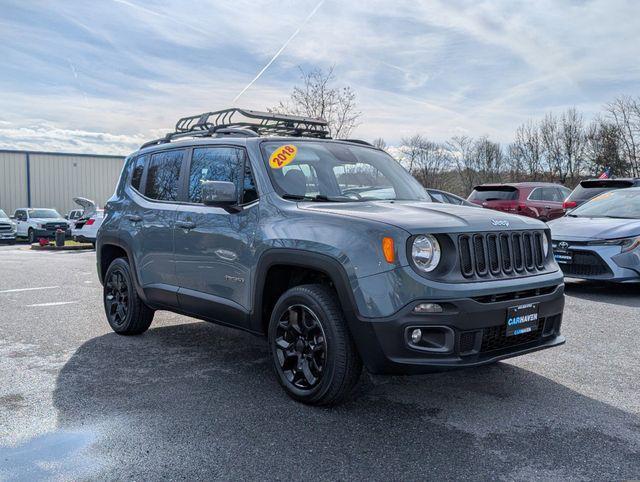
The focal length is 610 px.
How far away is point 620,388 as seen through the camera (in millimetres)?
4375

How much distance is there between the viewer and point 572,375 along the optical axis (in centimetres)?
470

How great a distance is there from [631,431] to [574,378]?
104 centimetres

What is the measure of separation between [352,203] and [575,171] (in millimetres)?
44367

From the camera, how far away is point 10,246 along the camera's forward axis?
26.5 metres

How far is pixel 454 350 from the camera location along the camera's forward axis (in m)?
3.52

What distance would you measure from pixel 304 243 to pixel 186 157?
6.23 ft

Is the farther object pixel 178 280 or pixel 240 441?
pixel 178 280

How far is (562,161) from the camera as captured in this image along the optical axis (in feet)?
152

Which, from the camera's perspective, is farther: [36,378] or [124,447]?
[36,378]

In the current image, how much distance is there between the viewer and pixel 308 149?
4.77m

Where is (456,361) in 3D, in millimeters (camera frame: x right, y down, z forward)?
(789, 697, 3516)

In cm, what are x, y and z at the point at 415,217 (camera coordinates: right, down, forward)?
(59, -15, 378)

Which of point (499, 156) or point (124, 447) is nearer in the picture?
point (124, 447)

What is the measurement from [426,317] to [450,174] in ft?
163

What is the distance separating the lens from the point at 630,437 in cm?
349

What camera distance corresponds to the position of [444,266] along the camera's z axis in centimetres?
360

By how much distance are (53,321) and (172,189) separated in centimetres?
261

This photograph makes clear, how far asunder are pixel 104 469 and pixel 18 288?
7.34 metres

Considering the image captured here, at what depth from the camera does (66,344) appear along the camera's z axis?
5.75 metres

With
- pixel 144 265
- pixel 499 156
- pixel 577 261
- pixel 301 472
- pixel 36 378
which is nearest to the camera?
pixel 301 472

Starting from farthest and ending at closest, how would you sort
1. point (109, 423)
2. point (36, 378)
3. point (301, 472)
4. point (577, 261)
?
point (577, 261)
point (36, 378)
point (109, 423)
point (301, 472)

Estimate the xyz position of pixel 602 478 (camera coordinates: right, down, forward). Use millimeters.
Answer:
(1386, 1165, 2982)
